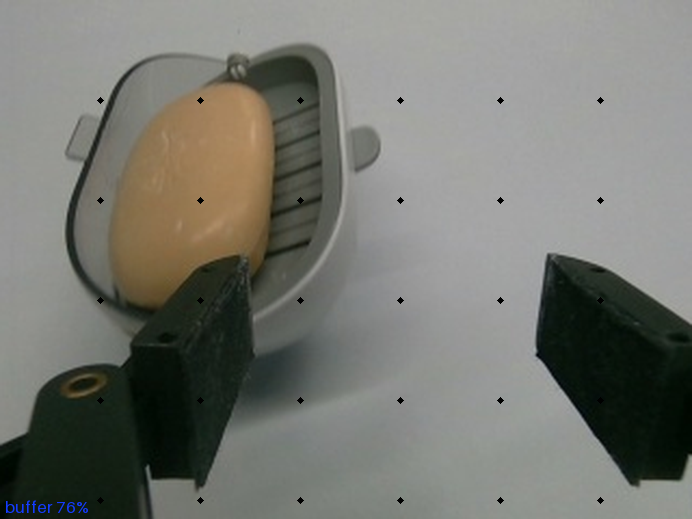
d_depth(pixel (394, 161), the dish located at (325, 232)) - 9 cm
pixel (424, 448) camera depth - 15 cm
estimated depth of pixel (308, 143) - 18 cm
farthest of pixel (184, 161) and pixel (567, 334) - pixel (184, 161)
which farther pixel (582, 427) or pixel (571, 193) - pixel (571, 193)
